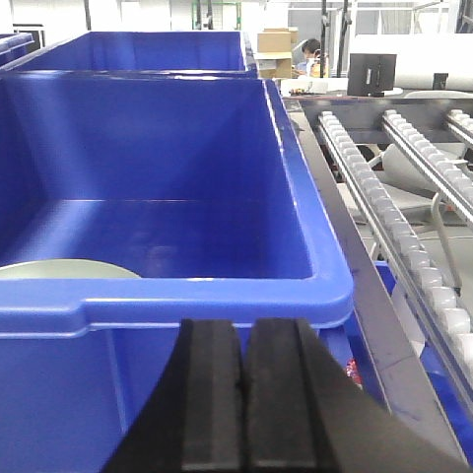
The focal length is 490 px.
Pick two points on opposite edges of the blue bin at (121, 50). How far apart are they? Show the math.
Real size ≈ 33.1 cm
Edge pixels: (40, 49), (252, 54)
Size in the image = sqrt((252 - 40)^2 + (54 - 49)^2) = 212 px
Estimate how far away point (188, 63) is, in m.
1.021
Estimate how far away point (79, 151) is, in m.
0.630
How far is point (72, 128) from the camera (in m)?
0.618
